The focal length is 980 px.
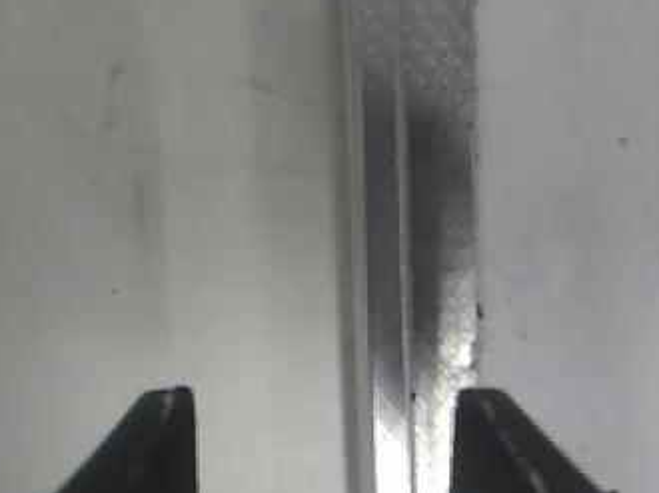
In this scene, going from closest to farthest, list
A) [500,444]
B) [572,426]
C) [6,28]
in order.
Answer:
1. [500,444]
2. [6,28]
3. [572,426]

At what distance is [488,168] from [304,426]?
0.149ft

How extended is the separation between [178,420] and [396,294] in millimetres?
43

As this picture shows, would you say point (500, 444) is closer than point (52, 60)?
Yes

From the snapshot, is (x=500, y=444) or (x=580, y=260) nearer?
(x=500, y=444)

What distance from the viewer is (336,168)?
13.6 cm

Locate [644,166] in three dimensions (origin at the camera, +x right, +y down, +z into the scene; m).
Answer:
(0.044, -0.011, 0.139)

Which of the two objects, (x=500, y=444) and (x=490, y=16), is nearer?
(x=500, y=444)

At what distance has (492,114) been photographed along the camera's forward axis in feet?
0.44

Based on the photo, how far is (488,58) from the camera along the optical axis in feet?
0.44

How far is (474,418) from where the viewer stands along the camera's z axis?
108mm

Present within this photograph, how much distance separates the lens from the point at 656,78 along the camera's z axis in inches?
5.38

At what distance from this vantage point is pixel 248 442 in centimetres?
14.3

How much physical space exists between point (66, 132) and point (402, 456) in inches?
2.64

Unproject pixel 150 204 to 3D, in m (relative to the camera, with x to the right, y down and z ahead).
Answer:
(-0.025, -0.006, 0.134)

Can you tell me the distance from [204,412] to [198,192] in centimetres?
3.2

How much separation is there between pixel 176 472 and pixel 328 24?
2.44 inches

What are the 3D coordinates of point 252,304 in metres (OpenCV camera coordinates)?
(-0.011, 0.008, 0.139)

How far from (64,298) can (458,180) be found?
0.06 metres

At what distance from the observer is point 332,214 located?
137mm

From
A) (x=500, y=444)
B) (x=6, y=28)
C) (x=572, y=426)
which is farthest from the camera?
(x=572, y=426)

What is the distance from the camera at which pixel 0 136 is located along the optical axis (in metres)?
0.13

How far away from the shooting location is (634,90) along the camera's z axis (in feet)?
0.45
